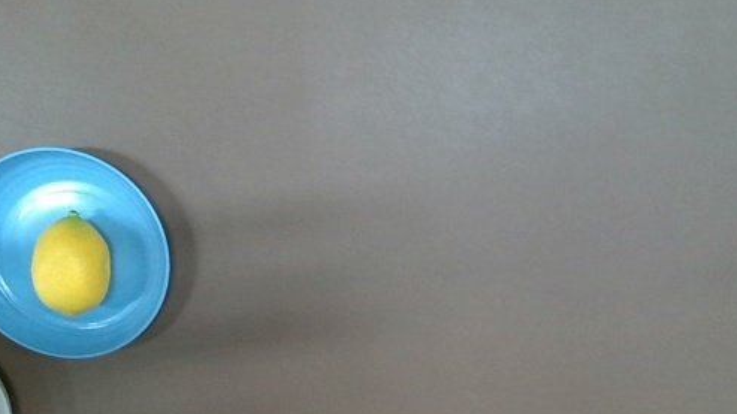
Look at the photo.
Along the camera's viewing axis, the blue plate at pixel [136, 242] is 53.6cm out.
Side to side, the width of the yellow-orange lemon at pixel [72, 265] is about 7.1cm.
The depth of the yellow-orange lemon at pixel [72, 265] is 49.1cm.
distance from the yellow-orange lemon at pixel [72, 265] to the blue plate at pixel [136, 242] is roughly 6.2cm
